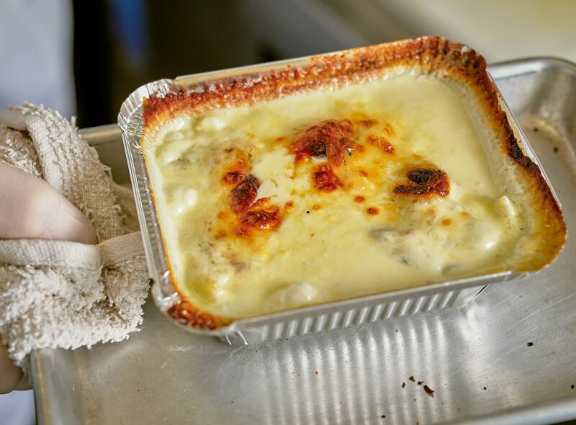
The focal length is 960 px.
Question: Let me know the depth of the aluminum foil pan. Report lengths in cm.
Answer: approx. 42.7 cm

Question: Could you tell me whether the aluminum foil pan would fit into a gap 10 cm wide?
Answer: no

